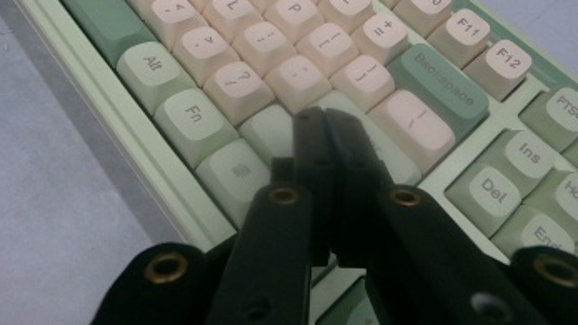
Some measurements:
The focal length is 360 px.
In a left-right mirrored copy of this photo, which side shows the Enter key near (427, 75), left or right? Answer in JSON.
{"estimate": "left"}
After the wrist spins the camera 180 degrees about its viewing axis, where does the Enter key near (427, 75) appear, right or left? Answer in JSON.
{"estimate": "left"}
